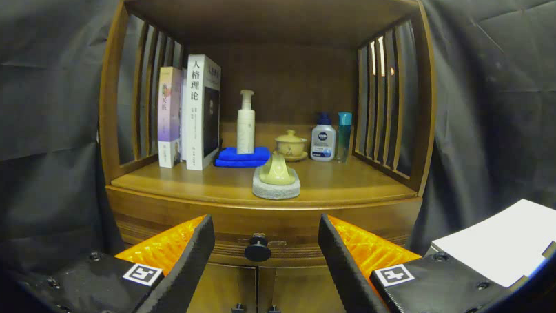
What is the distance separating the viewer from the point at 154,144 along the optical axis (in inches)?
18.50

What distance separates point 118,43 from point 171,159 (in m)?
0.293

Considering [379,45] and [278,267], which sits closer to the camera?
[278,267]

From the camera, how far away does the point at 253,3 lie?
0.315 meters

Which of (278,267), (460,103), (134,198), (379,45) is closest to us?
(134,198)

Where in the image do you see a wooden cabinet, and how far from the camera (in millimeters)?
[268,196], 325 millimeters

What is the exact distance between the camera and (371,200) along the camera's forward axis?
12.77 inches

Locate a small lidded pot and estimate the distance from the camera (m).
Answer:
(291,145), 0.533 m

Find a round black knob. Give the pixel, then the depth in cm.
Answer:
(257, 249), 27.9 cm

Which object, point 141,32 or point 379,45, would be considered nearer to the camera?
point 141,32

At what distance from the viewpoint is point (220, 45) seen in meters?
0.571

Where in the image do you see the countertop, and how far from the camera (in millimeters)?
(337, 183), 399 millimeters

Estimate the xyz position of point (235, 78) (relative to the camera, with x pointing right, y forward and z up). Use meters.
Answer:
(-0.122, 0.600, 0.254)

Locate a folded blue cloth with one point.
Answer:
(242,156)

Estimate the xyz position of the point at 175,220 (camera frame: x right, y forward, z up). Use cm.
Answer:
(-15.6, 31.2, -11.8)

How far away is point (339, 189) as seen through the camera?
370 millimetres

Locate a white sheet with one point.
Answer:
(506, 242)

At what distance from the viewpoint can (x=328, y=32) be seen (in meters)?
0.455

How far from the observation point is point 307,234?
319mm

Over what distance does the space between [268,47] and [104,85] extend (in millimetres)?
468

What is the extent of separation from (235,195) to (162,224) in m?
0.136

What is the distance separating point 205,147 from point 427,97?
440 millimetres

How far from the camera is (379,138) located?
495 mm
